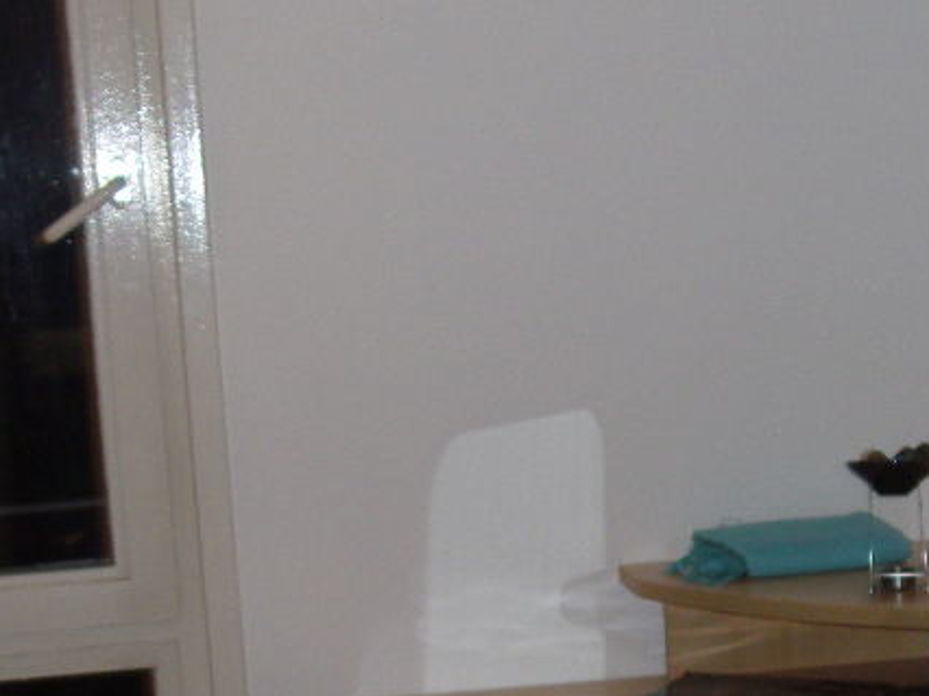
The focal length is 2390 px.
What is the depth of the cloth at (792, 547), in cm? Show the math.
Edges: (673, 562), (911, 541)
Real span ≈ 29.9 cm
Span in pixels = √((911 − 673)² + (562 − 541)²) = 239 px
Distance from the camera = focal length × real span / span in pixels = 2390 × 29.9 / 239 = 299.0 cm
